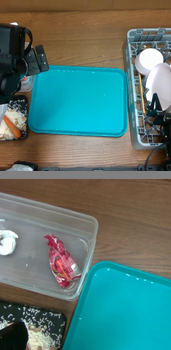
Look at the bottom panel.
Q: Tell me which way, left or right, the TCP should go for the white tissue ball located at (x=5, y=242).
A: Left
Q: Along the gripper's pointing direction, would the white tissue ball located at (x=5, y=242) lie beyond a 780 mm advance? Yes or no?
A: No
